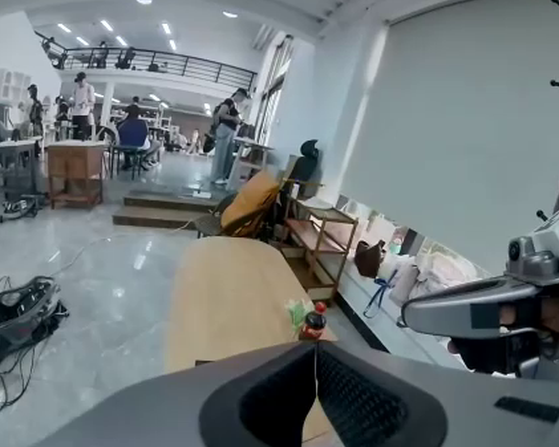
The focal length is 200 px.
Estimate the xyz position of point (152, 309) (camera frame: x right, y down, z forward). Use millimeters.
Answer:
(-785, 498, 1088)

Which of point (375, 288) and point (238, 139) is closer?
point (375, 288)

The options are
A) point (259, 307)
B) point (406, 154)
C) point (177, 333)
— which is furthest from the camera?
point (406, 154)

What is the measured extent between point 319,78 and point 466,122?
1896 mm

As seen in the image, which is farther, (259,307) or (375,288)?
(375,288)

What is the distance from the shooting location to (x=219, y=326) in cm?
56.8

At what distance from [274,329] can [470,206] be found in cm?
117.6

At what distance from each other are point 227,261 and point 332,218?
0.674 meters

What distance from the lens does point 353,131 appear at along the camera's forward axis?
5.900 feet

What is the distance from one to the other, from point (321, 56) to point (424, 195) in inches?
91.30

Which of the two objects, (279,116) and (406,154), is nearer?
(406,154)

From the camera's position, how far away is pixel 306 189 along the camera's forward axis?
1.952m

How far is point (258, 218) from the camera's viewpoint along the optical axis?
1.389 meters

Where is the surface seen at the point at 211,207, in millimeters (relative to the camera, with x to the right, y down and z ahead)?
(-835, -201, 2504)

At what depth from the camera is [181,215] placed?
228.1 centimetres

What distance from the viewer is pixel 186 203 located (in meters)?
2.404

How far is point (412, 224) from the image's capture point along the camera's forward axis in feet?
3.831

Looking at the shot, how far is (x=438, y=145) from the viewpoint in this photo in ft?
3.380

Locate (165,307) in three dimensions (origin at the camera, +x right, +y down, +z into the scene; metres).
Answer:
(-0.719, 0.496, 1.137)

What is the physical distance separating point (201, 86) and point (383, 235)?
664.9 centimetres

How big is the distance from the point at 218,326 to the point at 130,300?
942 mm

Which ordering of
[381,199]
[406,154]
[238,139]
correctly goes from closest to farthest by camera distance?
1. [406,154]
2. [381,199]
3. [238,139]

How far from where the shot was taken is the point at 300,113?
257.1cm
